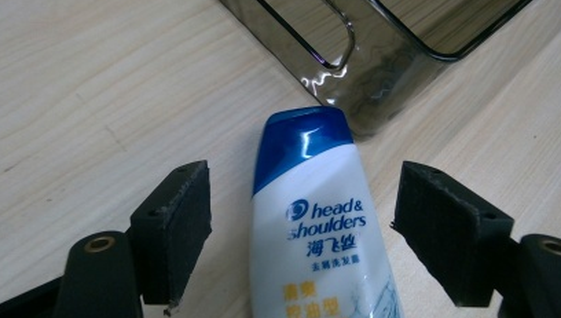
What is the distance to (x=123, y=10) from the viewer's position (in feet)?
0.61

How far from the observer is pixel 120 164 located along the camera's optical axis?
152mm

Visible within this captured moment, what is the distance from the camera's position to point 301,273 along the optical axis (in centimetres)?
11.3

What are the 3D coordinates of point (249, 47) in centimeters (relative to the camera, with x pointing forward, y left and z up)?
(18.8, 1.9, 7.0)

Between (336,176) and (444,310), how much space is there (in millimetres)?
93

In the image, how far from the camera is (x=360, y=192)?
0.418 feet

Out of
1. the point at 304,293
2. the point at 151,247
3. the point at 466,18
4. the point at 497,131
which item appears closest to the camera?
the point at 151,247

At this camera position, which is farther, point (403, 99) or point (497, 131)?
point (497, 131)

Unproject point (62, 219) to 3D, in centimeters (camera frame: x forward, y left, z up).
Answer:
(14.0, 10.4, -2.9)

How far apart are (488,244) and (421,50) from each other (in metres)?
0.07

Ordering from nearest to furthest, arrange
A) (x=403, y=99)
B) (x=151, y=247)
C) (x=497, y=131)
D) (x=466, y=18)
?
(x=151, y=247) → (x=403, y=99) → (x=497, y=131) → (x=466, y=18)

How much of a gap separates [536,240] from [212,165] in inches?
5.20

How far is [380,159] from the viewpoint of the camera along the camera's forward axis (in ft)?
0.57

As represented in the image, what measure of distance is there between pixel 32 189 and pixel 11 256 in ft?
0.10

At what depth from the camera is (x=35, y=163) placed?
147mm

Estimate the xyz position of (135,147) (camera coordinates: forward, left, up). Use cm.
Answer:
(15.6, 7.6, 0.6)

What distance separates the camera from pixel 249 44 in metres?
0.19

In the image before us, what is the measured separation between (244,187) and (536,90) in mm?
212

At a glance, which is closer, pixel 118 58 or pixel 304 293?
pixel 304 293

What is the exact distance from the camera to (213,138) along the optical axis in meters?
0.16

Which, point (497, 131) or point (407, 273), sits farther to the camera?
point (497, 131)

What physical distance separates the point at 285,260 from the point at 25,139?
14.6 centimetres

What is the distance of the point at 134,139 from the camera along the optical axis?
0.16 m
